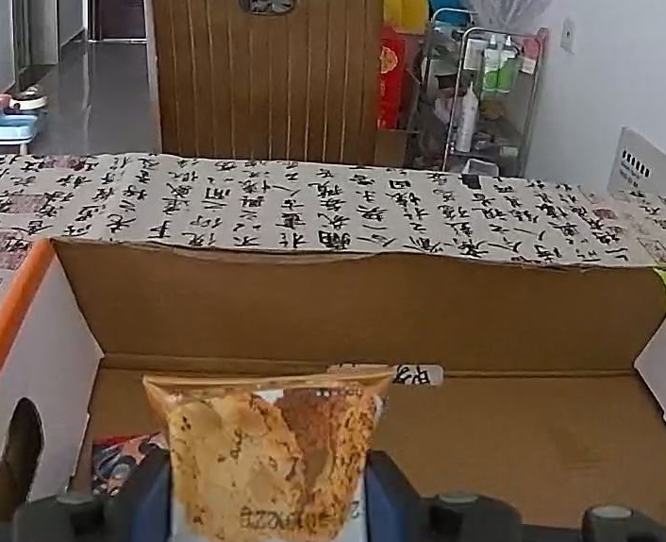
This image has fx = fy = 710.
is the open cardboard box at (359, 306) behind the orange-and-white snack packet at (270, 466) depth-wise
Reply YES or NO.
YES
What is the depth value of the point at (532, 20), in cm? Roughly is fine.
Somewhere near 200cm.
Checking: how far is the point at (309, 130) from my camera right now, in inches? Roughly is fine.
Its depth is about 45in.
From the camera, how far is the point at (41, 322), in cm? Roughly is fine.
The camera is 26cm from the point at (41, 322).
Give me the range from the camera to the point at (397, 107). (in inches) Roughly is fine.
Around 72in.
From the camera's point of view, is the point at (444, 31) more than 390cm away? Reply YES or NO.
NO
